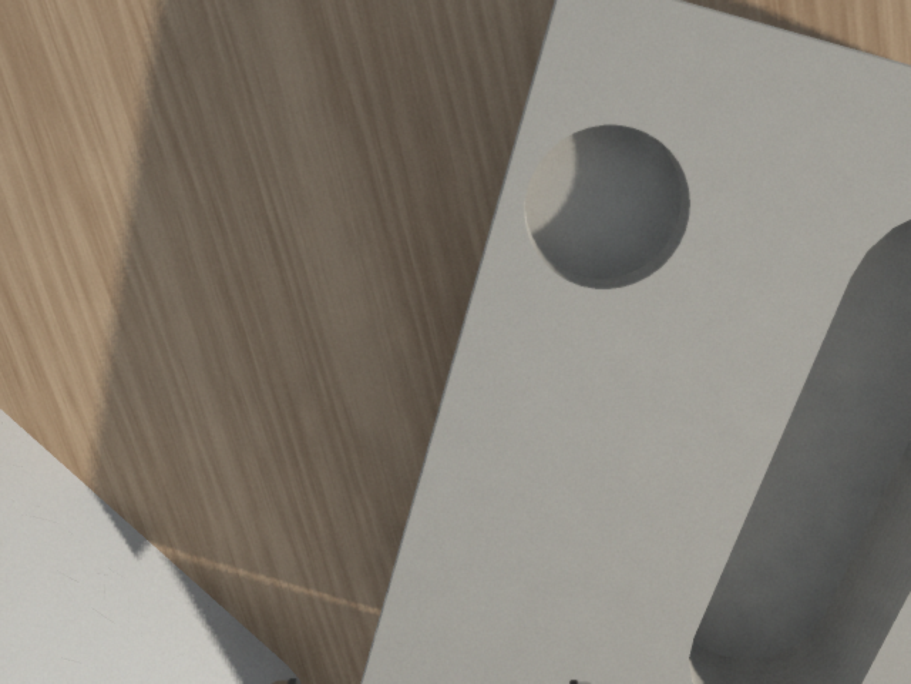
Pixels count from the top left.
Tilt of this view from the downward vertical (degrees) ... 18
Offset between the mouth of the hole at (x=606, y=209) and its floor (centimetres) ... 1.1
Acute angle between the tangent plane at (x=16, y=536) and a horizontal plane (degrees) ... 90
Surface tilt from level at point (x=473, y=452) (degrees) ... 0
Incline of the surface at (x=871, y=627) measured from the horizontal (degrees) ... 90
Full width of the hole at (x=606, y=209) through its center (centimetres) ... 3.6
